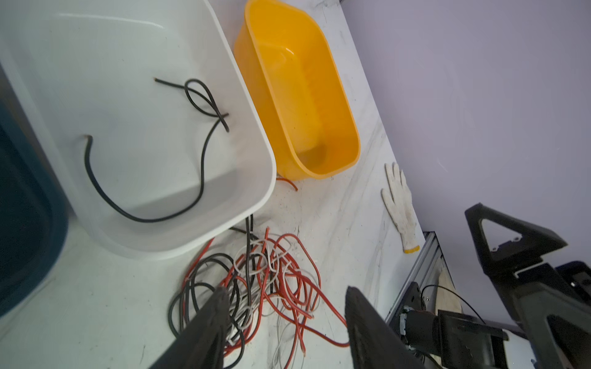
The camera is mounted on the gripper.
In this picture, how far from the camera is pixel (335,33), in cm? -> 51.4 centimeters
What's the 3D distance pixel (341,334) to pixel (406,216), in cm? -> 33.1 centimeters
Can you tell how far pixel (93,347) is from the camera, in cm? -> 16.6 centimeters
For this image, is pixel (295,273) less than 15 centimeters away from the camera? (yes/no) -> no
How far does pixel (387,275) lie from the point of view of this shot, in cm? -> 43.9 centimeters
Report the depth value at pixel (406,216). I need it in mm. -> 531 millimeters
